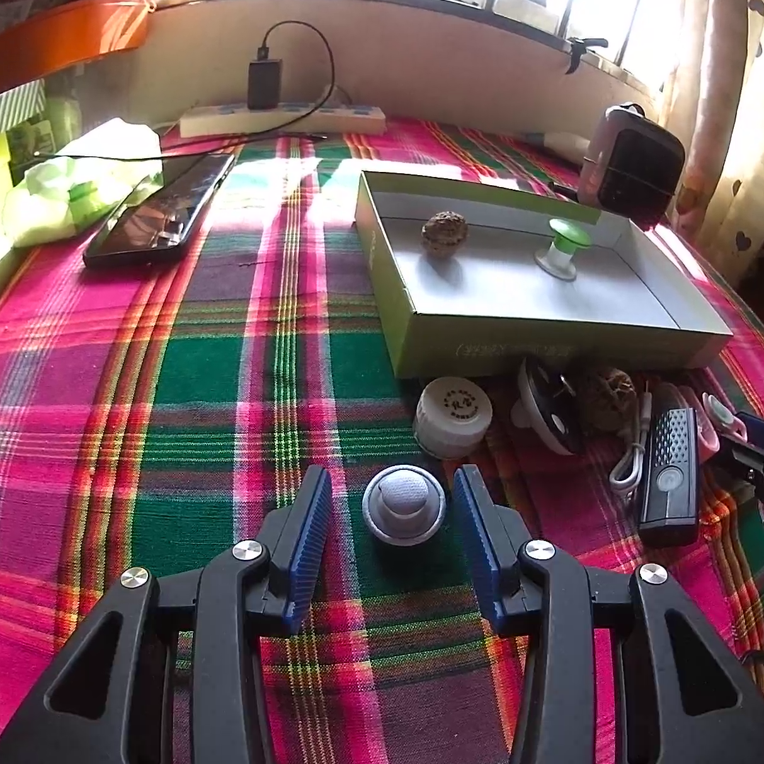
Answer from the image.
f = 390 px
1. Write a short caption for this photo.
A gripper closes in on a small grey object on a colourful plaid tablecloth.
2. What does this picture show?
A gripper with two open jaws reaches toward a small round grey object on a bright plaid cloth, with a shallow open box, a phone and assorted small items around it.
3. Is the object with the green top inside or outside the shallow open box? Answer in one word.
Inside
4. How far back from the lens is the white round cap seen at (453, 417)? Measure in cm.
13.4 cm.
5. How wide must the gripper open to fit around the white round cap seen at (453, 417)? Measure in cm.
2.6 cm.
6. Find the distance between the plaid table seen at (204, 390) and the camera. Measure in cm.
14.5 cm.
